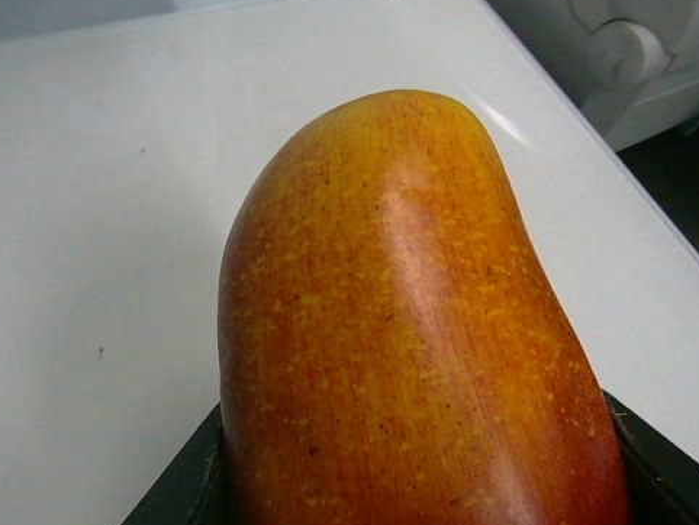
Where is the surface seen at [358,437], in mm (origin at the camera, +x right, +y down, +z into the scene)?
(1, 19, 64)

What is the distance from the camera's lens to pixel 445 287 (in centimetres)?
6.9

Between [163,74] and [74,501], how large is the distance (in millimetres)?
155

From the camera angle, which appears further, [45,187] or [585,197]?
[585,197]

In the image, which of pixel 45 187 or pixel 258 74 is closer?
pixel 45 187

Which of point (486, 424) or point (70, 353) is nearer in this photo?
point (486, 424)

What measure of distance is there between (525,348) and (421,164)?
1.10 inches

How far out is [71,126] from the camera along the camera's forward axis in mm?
209

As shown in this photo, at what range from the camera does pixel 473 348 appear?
6.7 cm

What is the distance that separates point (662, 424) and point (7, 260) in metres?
0.22

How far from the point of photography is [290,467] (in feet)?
0.22

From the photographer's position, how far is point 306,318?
0.07 meters

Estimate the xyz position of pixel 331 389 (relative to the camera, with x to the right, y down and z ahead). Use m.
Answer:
(-0.002, 0.015, 0.066)

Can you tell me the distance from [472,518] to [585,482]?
0.053ft

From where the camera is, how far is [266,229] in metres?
0.08

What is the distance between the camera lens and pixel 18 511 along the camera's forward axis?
0.495 feet

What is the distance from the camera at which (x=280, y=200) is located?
3.19 inches

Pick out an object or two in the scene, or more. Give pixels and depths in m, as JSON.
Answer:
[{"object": "mango", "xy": [421, 383], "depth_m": 0.064}]
